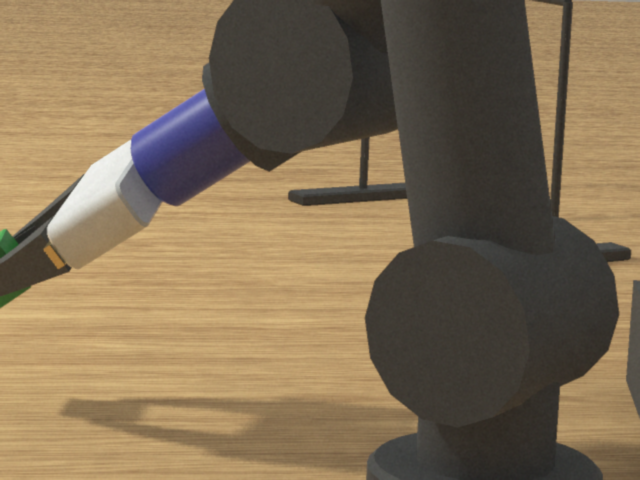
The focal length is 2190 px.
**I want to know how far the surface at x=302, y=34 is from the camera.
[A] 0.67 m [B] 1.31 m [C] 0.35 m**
B

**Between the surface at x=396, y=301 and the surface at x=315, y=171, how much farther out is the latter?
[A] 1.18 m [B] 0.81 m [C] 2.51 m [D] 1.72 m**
A

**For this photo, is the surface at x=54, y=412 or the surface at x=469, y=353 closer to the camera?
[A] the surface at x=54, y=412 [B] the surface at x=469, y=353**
B

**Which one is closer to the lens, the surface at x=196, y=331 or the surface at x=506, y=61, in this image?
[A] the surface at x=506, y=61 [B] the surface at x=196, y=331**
A

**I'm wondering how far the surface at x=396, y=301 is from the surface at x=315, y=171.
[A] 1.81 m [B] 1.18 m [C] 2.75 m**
B

